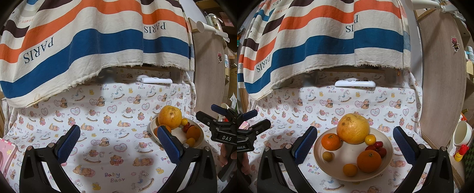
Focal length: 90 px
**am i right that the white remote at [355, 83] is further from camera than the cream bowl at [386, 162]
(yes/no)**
Yes.

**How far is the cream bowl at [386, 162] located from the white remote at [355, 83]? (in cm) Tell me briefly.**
They're about 24.6 centimetres apart.

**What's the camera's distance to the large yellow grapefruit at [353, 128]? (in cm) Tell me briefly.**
Roughly 20.7 centimetres.

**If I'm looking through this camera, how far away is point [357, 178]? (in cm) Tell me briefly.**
Somewhere near 12.5 centimetres.

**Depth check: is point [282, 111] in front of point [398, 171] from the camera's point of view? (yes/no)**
No.

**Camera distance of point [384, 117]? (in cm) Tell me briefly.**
It's 33.2 centimetres away.

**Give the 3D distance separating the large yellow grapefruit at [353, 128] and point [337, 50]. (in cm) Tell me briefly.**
Approximately 27.4 centimetres.

